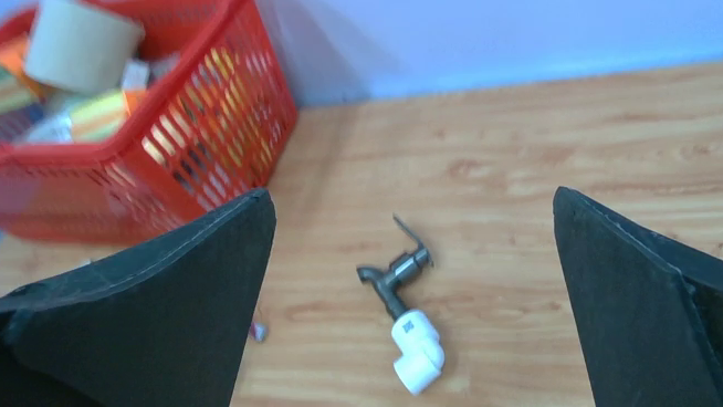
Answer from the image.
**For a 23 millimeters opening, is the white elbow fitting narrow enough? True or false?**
false

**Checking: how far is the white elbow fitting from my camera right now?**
~420 millimeters

